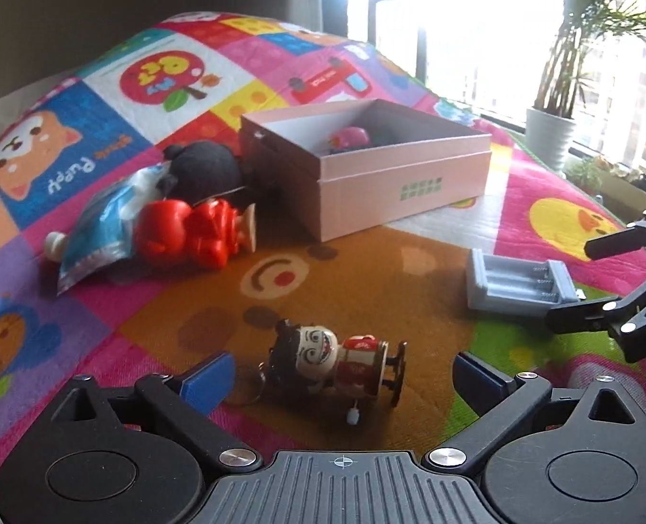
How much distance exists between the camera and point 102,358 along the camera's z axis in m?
0.185

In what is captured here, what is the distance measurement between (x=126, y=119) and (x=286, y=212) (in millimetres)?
277

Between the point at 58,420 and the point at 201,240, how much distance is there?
0.178 metres

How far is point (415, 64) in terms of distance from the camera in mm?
2570

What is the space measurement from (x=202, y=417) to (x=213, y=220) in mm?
178

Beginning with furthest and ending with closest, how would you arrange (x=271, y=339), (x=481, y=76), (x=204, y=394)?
1. (x=481, y=76)
2. (x=271, y=339)
3. (x=204, y=394)

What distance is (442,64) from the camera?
2.467 metres

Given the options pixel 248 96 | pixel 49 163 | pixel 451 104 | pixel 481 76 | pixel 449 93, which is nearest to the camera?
pixel 49 163

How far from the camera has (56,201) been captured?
0.300 metres

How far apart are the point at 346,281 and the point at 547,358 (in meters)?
0.139

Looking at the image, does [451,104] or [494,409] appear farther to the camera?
[451,104]

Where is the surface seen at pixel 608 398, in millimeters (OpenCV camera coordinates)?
(78, 38, 70)

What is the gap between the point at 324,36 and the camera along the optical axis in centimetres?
61.7

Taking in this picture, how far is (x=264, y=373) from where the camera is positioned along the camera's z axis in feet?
0.583

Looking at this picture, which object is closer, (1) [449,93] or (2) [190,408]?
(2) [190,408]

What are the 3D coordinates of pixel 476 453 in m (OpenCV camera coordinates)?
(0.031, 0.039, 0.061)

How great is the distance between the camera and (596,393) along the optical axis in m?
0.070

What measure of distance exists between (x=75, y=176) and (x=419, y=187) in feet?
1.199

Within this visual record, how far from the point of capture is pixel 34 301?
225 mm

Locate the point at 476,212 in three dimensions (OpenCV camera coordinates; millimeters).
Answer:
(147, -48, 318)

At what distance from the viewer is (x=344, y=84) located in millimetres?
547

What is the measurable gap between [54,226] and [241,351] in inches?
10.27
